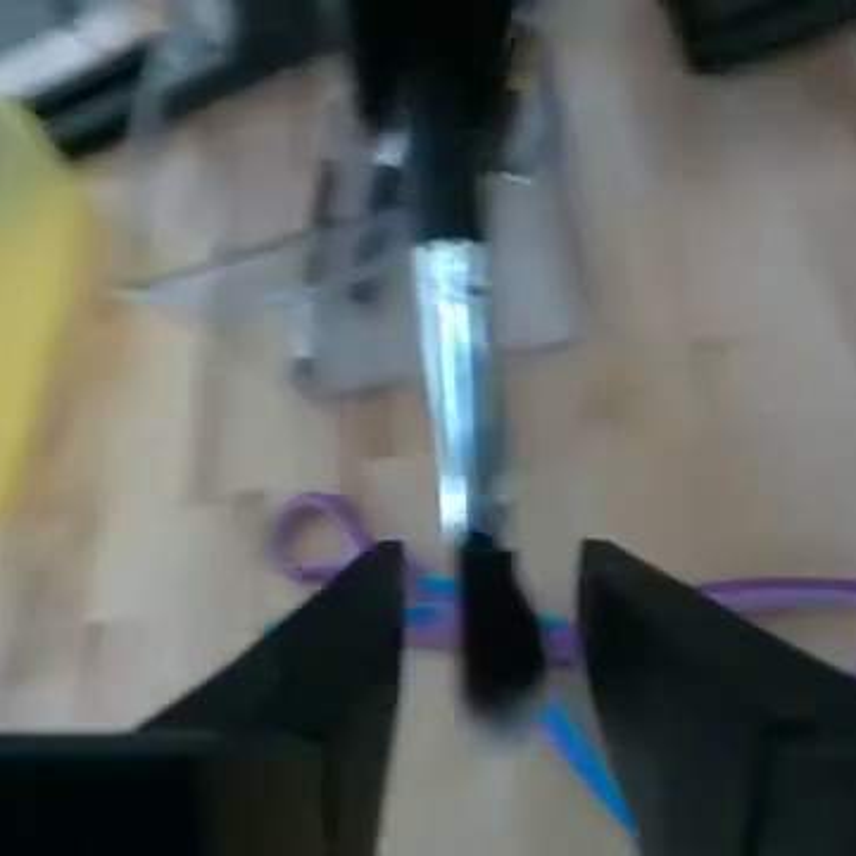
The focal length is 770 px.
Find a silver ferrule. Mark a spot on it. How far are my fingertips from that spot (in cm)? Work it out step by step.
Where the fingertips would meet: pixel (494, 569), depth ≈ 11.0 cm
Silver ferrule: pixel (450, 262), depth ≈ 11.1 cm
Forward = object depth - fingertip depth = 11.1 - 11.0 = 0.1 cm
Right of the fingertips ≈ -0.6 cm
Down from the fingertips ≈ -4.4 cm
Distance = √(forward² + right² + down²) = √(0.1² + (-0.6)² + (-4.4)²) = 4.4 cm
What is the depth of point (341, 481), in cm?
30.6
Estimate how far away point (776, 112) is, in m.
0.307
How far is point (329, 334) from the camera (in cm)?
34.1
